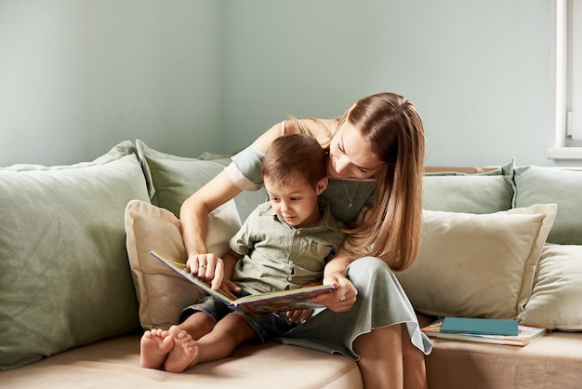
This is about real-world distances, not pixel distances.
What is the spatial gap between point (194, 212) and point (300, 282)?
32 centimetres

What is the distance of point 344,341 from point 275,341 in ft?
0.68

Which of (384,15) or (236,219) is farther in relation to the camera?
(384,15)

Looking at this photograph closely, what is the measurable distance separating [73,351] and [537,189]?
1.46 m

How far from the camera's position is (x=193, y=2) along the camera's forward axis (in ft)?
9.45

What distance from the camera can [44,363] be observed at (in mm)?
1557

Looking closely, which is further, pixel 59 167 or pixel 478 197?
pixel 478 197

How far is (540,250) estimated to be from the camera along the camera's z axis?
2059 millimetres

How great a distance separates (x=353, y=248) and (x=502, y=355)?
432 millimetres

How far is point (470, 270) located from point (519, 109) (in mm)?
883

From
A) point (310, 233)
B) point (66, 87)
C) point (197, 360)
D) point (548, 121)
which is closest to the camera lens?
point (197, 360)

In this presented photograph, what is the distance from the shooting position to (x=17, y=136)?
2027 mm

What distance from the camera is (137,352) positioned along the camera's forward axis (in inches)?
65.9

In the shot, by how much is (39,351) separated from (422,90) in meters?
1.76

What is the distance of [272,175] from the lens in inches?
67.6

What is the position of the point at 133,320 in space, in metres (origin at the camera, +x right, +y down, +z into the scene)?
(-0.39, 0.31, 1.84)

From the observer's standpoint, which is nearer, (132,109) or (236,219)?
(236,219)

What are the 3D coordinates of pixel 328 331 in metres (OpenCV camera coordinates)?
(0.09, 0.32, 1.71)

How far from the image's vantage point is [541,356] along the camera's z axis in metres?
1.74

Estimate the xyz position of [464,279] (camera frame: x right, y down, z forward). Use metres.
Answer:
(0.48, 0.23, 2.04)

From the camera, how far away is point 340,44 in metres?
2.93

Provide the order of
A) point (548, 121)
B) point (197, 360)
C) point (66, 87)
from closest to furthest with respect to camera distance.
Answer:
1. point (197, 360)
2. point (66, 87)
3. point (548, 121)

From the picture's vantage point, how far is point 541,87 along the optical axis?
2645 mm
